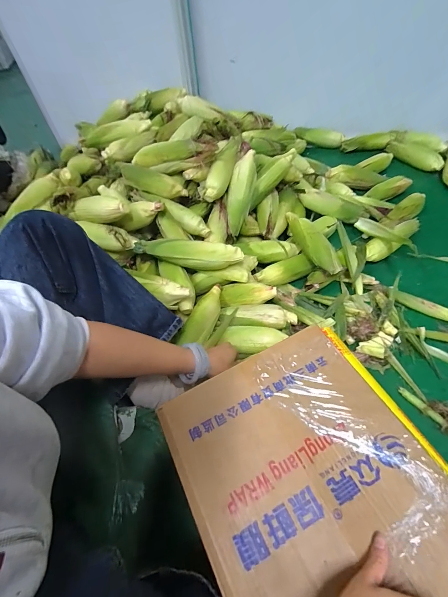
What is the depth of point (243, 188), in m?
0.756
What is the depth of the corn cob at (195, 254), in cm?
70.0
